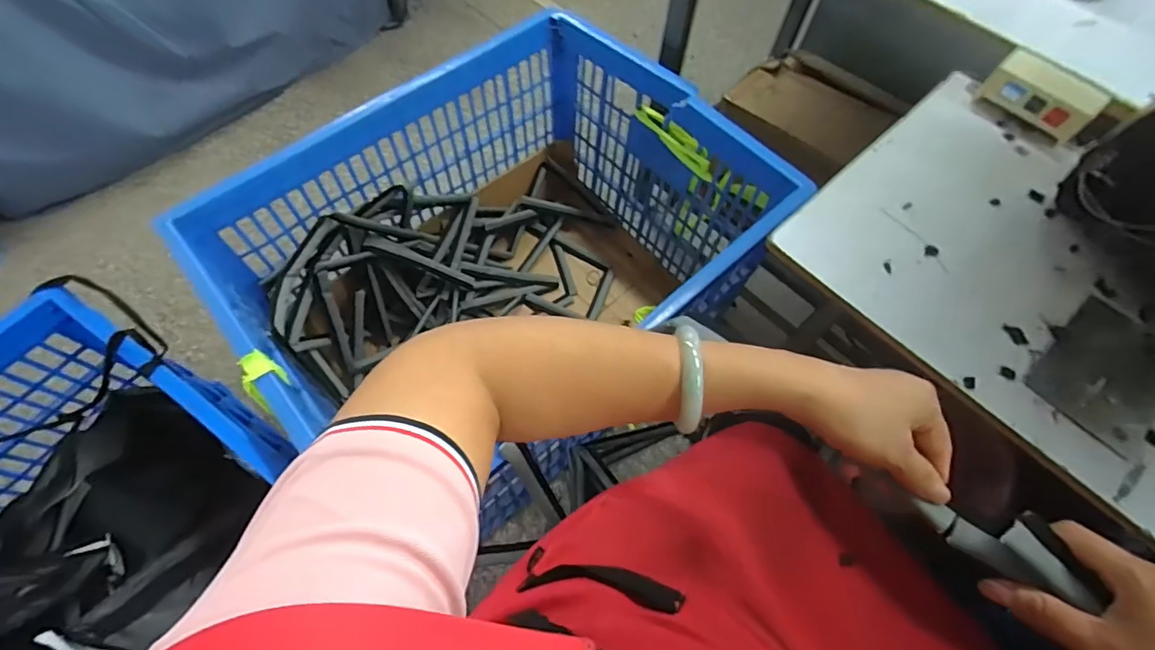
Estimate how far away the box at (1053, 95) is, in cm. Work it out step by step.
Edge pixels: (997, 67), (1091, 122)
Physical size ≈ 12.2 cm
Apparent size = √((1091 − 997)² + (122 − 67)²) = 109 px
Focal length ≈ 510 px
Depth = focal length × physical size / apparent size = 510 × 12.2 / 109 = 57.1 cm
